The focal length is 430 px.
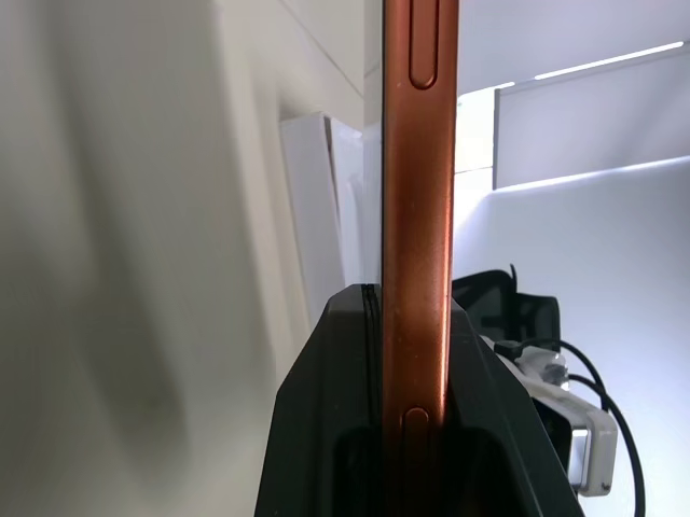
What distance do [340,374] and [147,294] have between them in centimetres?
6.1

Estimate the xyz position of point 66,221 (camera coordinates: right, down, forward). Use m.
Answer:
(-0.057, -0.008, 0.085)

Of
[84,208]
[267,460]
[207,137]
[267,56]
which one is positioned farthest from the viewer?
[267,56]

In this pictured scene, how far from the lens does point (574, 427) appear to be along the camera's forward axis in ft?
0.74

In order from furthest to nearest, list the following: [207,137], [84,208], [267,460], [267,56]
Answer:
[267,56]
[207,137]
[84,208]
[267,460]

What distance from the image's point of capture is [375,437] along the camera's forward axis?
0.198 feet

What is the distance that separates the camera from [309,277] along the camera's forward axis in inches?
8.37

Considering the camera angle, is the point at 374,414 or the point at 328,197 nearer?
the point at 374,414

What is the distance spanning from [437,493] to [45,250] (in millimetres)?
83

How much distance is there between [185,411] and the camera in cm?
10.8

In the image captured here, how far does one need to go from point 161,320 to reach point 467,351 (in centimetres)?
7.6

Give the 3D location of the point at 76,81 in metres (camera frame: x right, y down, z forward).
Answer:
(-0.058, -0.038, 0.089)

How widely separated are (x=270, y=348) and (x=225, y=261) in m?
0.04

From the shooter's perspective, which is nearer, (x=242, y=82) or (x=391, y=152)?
(x=391, y=152)

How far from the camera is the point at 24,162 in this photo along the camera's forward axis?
77 mm

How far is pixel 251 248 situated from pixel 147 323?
0.06 metres

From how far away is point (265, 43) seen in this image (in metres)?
0.19

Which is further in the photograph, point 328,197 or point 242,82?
point 328,197

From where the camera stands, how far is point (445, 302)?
0.06 meters

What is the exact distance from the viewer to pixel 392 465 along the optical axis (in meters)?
0.06

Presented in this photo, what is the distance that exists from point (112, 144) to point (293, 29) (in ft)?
0.53

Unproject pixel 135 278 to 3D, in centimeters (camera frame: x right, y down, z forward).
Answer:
(-5.1, 0.4, 10.1)

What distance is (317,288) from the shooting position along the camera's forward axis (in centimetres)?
21.5
